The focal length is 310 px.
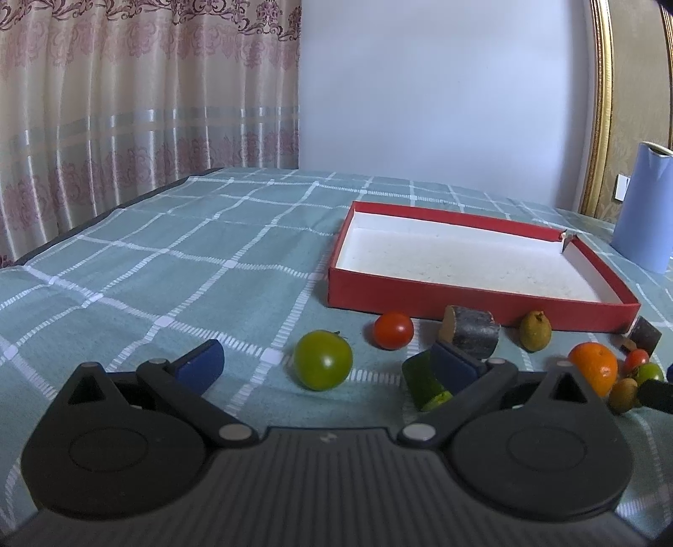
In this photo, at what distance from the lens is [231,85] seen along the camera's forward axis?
38.06 inches

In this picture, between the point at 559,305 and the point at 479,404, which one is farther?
the point at 559,305

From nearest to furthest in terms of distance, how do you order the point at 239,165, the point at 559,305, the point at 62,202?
the point at 559,305 < the point at 62,202 < the point at 239,165

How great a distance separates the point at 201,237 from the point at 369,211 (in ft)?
0.684

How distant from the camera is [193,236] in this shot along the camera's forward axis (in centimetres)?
35.5

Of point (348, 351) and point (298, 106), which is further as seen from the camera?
point (298, 106)

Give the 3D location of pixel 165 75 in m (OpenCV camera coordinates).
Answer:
(-0.510, -0.602, 0.752)

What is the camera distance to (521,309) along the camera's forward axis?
8.11 inches

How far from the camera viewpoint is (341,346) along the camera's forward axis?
0.169 m

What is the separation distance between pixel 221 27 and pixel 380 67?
625 millimetres

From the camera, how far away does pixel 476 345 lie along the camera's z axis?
0.591 ft

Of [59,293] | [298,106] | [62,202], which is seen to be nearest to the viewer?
[59,293]

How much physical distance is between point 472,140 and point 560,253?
82.3 centimetres

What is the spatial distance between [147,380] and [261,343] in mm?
127

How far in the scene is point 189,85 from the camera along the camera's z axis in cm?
82.6

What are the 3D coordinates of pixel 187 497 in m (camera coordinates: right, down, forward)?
(-0.024, 0.039, 0.038)

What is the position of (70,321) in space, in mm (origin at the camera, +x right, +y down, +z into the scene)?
(-207, 44, 186)

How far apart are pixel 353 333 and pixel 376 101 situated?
115.4cm

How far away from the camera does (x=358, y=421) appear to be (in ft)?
0.488

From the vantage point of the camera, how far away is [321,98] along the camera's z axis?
1.213 m

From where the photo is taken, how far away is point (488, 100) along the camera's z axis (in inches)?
36.01

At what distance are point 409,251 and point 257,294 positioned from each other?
0.173 meters

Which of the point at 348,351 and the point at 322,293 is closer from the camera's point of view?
the point at 348,351
